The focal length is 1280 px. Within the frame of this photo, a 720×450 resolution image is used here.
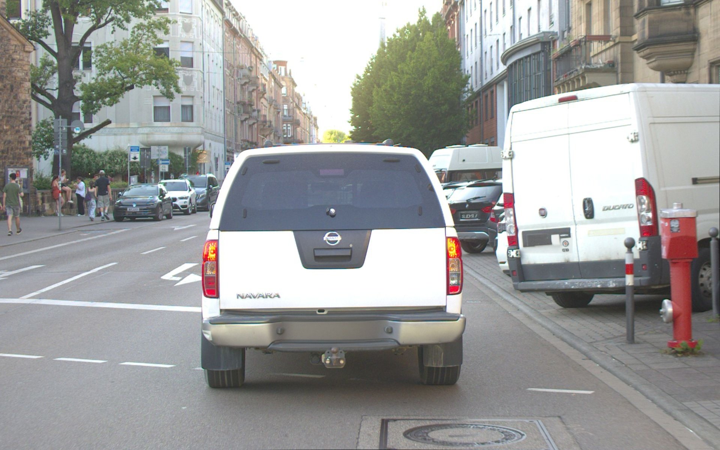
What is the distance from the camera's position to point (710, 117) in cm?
1375

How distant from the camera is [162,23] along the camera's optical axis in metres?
73.2

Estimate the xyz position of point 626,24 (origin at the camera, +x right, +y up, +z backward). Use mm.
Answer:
(8466, 6122, -40493)

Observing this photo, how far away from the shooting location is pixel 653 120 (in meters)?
13.1

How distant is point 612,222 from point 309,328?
6.22 metres

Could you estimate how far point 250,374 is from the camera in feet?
31.1

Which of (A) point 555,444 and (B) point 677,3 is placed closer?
(A) point 555,444

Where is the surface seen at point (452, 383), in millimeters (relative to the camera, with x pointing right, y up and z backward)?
(664, -1132, -9010)

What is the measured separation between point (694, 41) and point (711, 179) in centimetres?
1957

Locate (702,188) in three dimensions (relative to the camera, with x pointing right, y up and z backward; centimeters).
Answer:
(361, 34, -1343)

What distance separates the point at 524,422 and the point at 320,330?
1401 millimetres

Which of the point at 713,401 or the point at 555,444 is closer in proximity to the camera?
the point at 555,444

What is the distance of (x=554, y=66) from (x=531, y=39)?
12.1 metres

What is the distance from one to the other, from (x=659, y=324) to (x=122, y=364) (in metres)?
5.50

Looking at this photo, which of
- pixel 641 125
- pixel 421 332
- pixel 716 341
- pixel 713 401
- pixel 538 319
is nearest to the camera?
pixel 421 332

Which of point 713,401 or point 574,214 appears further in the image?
point 574,214

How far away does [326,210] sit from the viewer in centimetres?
966

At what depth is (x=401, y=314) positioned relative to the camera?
8.21m

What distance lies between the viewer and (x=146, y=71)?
71.2 metres

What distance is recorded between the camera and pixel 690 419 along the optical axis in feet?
26.3

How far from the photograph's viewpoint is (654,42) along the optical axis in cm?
3317

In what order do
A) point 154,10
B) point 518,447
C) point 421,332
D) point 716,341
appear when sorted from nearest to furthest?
point 518,447, point 421,332, point 716,341, point 154,10

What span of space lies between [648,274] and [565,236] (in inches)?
111
